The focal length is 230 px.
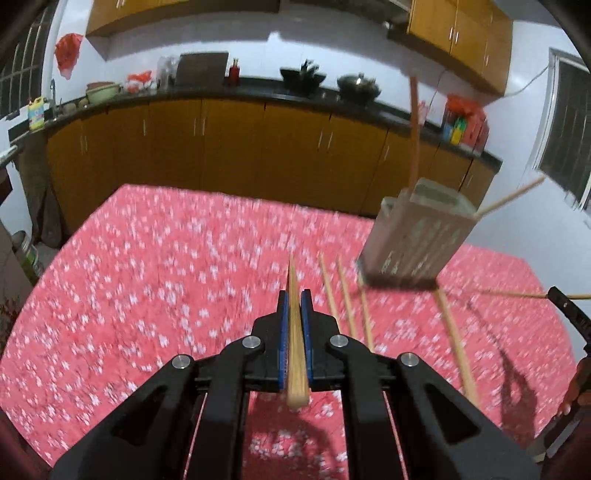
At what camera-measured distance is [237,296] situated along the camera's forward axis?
9.84 inches

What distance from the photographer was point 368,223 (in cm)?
42.0

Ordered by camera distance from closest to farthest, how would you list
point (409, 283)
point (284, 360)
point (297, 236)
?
point (284, 360)
point (409, 283)
point (297, 236)

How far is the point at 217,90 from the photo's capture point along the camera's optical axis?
3.515 ft

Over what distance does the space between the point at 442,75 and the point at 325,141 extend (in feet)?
4.827

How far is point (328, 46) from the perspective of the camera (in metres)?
1.271

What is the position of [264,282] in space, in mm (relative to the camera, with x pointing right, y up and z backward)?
(-37, -52, -274)

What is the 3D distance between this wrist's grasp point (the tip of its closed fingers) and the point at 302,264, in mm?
179

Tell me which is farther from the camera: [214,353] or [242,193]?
[242,193]

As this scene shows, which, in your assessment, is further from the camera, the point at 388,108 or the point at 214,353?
the point at 388,108

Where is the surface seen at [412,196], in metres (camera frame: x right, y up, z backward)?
(0.121, 0.045, -0.210)

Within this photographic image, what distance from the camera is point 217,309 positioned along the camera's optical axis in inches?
9.06

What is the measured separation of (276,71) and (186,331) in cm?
183.2

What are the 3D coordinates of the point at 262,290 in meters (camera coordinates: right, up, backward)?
(-0.038, -0.060, -0.264)

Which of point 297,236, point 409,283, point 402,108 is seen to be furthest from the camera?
point 402,108

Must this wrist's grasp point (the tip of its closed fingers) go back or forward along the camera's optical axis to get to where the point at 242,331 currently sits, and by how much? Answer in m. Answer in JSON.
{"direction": "forward", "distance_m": 0.086}

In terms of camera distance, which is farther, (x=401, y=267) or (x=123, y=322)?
(x=401, y=267)

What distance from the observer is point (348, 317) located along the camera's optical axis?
25.1 cm

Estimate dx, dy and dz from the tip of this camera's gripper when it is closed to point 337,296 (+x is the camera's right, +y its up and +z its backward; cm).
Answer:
(5.3, -3.6, -14.6)

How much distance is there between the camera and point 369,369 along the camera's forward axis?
0.062 m

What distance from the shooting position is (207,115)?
111.0 cm

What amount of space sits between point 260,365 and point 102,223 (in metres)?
0.390

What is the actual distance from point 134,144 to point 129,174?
241 mm

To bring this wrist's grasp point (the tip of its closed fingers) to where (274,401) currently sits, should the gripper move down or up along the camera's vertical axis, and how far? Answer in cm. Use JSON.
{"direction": "down", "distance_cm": 10.9}

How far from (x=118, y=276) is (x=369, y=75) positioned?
1993mm

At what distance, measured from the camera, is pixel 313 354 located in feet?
0.241

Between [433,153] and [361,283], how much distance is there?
1.470 meters
